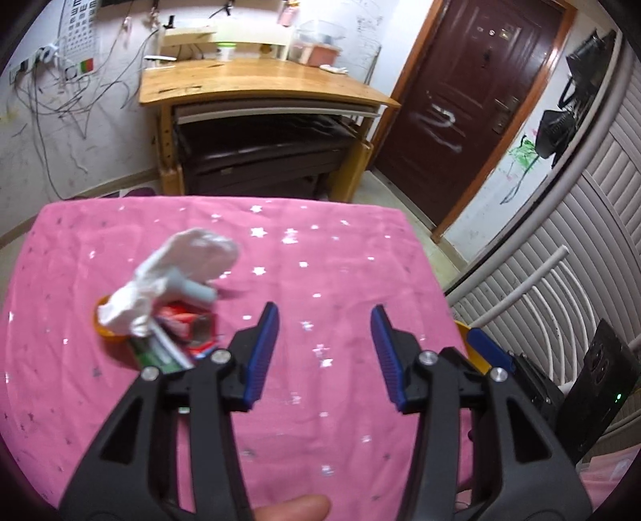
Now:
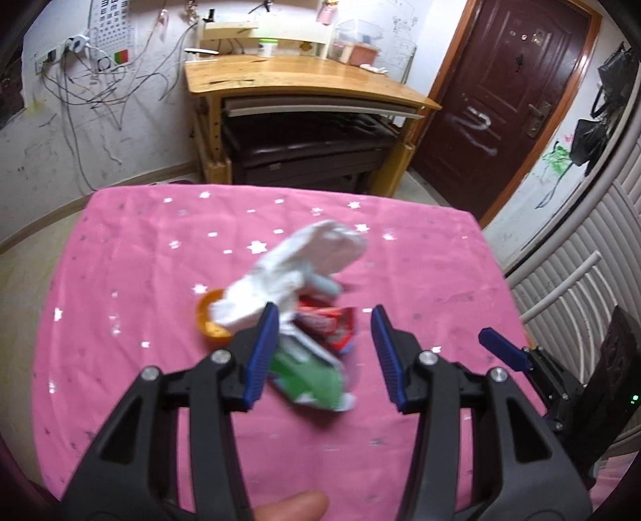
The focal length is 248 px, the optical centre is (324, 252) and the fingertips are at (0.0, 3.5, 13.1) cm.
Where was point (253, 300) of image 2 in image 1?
[124, 304]
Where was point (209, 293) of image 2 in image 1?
[103, 298]
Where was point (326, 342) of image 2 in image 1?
[186, 346]
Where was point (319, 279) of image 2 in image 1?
[190, 286]
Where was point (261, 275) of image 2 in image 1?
[136, 281]
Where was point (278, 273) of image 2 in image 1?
[148, 280]
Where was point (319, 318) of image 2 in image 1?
[176, 323]
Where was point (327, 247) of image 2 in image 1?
[199, 254]
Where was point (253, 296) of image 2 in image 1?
[130, 301]
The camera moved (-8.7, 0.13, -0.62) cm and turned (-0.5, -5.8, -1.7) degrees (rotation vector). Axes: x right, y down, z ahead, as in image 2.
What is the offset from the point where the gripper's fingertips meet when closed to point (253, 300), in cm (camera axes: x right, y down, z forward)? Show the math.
Match in image 1: (124, 304)
Lens distortion: too large to triangulate
Depth by eye: about 15.6 cm
Right of the camera: about -4.7 cm
Down from the camera: about 3.2 cm
Offset = (right, down, depth) - fingertips = (-4.7, 3.2, 15.6) - (0.0, 3.5, 13.1) = (-4.7, -0.3, 2.5) cm
Is that point where the fingertips would close? no
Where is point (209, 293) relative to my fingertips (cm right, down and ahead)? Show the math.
Match in image 1: (103, 298)
Lens distortion: too large to triangulate
Depth by eye: about 16.9 cm
Right of the camera: about -8.6 cm
Down from the camera: about 3.1 cm
Offset = (right, down, depth) - fingertips = (-8.6, 3.1, 16.9) - (0.0, 3.5, 13.1) = (-8.6, -0.4, 3.8) cm
Is that point where the fingertips would close? no
